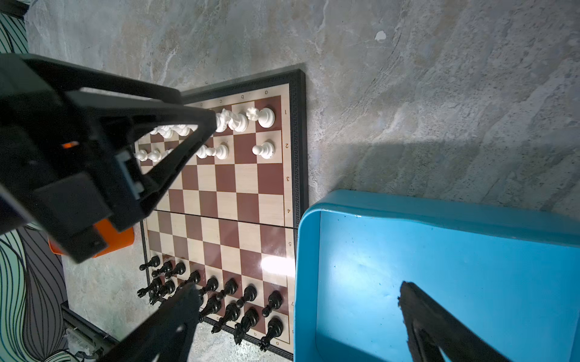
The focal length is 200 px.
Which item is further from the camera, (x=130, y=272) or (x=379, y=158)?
(x=130, y=272)

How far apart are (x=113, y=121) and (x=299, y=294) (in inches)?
6.38

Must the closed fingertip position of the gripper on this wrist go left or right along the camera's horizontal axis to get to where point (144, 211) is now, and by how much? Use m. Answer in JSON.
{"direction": "left", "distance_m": 0.089}

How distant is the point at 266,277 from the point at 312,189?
10.8 cm

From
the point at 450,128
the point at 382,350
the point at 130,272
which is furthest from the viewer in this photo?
the point at 130,272

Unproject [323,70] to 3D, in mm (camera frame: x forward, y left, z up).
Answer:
(195, -25, 96)

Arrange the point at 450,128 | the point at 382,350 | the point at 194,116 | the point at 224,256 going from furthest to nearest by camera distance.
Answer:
1. the point at 224,256
2. the point at 382,350
3. the point at 450,128
4. the point at 194,116

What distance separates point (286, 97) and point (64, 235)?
172mm

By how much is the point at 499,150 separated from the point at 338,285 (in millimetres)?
171

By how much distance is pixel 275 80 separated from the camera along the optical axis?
0.20 m

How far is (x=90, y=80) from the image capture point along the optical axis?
0.12 m

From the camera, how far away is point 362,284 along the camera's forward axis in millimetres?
197

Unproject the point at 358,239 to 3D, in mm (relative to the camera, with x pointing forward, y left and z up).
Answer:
(194, -57, -55)

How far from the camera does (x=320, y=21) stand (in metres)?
0.19

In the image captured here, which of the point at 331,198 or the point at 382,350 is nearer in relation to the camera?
the point at 331,198

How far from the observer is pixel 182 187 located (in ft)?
0.91

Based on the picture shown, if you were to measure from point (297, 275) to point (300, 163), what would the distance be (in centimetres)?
9.4

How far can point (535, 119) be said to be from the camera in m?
0.14

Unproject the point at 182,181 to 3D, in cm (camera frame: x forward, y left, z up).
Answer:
(27.6, 15.7, -0.4)

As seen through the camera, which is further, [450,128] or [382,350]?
[382,350]

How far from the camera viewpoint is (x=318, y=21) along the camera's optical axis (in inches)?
7.57

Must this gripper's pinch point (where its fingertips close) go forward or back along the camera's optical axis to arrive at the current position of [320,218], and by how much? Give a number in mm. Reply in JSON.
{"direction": "forward", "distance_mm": 112}

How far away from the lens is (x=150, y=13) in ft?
0.96

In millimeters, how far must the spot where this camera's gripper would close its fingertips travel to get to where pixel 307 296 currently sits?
107

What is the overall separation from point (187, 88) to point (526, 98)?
1.118 feet

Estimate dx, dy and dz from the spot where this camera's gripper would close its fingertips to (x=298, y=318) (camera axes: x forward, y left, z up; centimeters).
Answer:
(7.6, -0.1, -5.9)

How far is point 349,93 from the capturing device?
187mm
